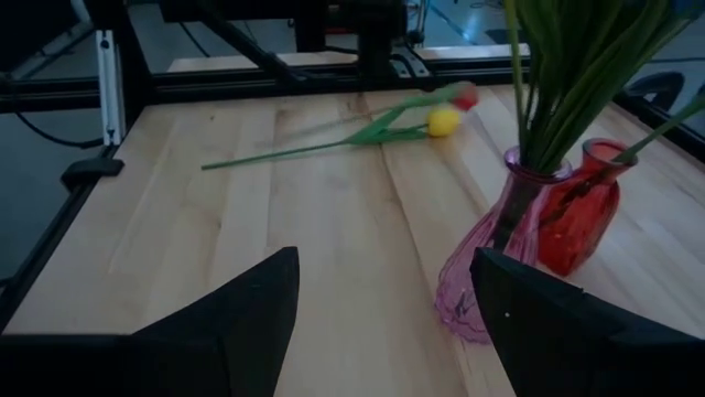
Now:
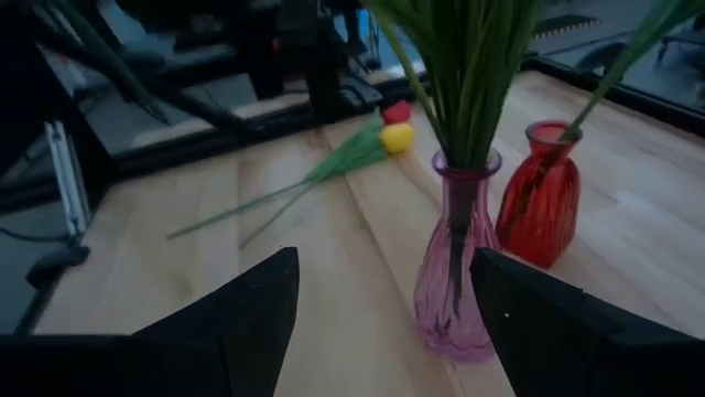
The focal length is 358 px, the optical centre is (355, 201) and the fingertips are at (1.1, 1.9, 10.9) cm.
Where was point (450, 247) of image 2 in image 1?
[494, 237]
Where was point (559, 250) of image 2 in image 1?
[578, 263]
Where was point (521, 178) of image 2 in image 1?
[565, 187]
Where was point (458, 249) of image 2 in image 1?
[503, 241]
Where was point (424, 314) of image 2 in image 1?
[447, 293]
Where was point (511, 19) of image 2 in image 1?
[643, 45]
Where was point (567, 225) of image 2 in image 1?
[593, 240]
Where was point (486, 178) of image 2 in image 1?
[551, 183]
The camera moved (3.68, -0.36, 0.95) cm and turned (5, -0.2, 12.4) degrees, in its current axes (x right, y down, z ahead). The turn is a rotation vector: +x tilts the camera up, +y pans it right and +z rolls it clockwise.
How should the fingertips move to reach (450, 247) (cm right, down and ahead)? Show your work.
In image 1: (494, 237)
Lens distortion: small
Corrected for the turn = (494, 237) rotated by (-5, 0.2, -12.4) degrees = (505, 237)
Disparity in x = 505 - 450 = 55 px
Pixels from centre = 505 - 355 = 150 px
Depth = (focal length × move right - pixels from centre × move ahead) / disparity = (358 × 3.68 - 150 × 0.95) / 55 = (1317.44 - 142.5) / 55 = 1174.94 / 55 = 21.4 cm
Right of the camera = (x - centre x) × depth / focal length = (450 - 355) × 21.4 / 358 = 5.7 cm
Down from the camera = (y - centre y) × depth / focal length = (247 - 201) × 21.4 / 358 = 2.7 cm
From the fingertips = (right, down, depth) - fingertips = (5.7, 2.7, 21.4) - (1.1, 1.9, 10.9) = (4.6, 0.8, 10.5) cm
Would the fingertips close on that exact spot? no
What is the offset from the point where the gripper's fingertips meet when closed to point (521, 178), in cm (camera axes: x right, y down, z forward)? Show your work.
In image 1: (565, 187)
Lens distortion: small
Corrected for the turn = (565, 187) rotated by (-5, 0.2, -12.4) degrees = (561, 173)
Disparity in x = 561 - 521 = 40 px
Pixels from centre = 561 - 355 = 206 px
Depth = (focal length × move right - pixels from centre × move ahead) / disparity = (358 × 3.68 - 206 × 0.95) / 40 = (1317.44 - 195.7) / 40 = 1121.74 / 40 = 28.0 cm
Right of the camera = (x - centre x) × depth / focal length = (521 - 355) × 28.0 / 358 = 13.0 cm
Down from the camera = (y - centre y) × depth / focal length = (178 - 201) × 28.0 / 358 = -1.8 cm
From the fingertips = (right, down, depth) - fingertips = (13.0, -1.8, 28.0) - (1.1, 1.9, 10.9) = (11.9, -3.7, 17.1) cm
Would the fingertips close on that exact spot? no
